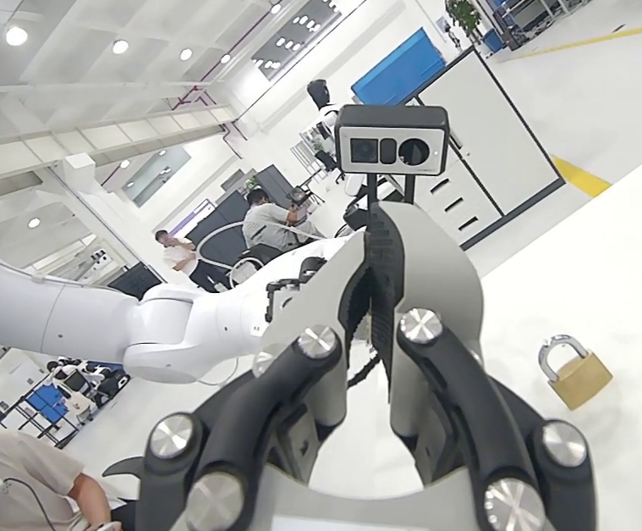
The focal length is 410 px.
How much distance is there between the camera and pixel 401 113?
225mm

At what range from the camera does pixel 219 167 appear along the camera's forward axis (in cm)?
601.3

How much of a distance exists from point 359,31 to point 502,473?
6396 millimetres

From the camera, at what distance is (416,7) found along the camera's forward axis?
5220 millimetres

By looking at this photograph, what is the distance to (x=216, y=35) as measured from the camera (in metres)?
5.34

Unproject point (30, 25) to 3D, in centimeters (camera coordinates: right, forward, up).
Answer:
(-259.0, 341.8, 212.8)

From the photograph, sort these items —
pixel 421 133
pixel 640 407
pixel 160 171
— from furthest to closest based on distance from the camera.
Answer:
pixel 160 171 > pixel 640 407 > pixel 421 133

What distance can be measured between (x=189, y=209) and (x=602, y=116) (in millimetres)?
5345

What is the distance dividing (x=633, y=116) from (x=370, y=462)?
100.21 inches

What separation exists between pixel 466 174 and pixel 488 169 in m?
0.12

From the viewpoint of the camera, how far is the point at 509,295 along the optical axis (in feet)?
1.63

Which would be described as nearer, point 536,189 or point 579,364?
point 579,364

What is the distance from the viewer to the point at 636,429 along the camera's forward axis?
10.66 inches

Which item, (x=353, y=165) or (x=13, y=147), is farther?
(x=13, y=147)

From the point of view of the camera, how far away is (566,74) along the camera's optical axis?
333.1cm

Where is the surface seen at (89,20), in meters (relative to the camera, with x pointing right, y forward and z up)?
(-2.311, 3.845, 2.443)

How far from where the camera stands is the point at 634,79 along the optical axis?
7.639ft
